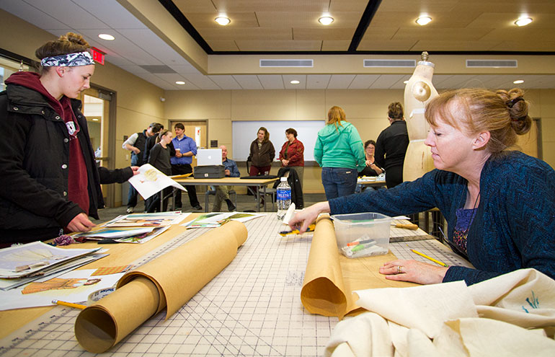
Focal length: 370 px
Does the camera see the white paper with drawing @ (151, 181) at a greater distance than the yellow pencil @ (430, 258)? Write 1 for yes and 0 for no.
1
When you look at this picture and think about how far things are from the camera, which would you say is nearer, point (76, 58) or the clear plastic container?
clear plastic container
How far does point (370, 243) lie from the point of view of this shot, in centimetres? Just the number.
108.0
For this photo, is point (357, 203) or point (512, 170) closer to the camera?
point (512, 170)
How distant is point (357, 203) from the white paper with drawing @ (151, 181), in centimetres? Just the number.
96.6
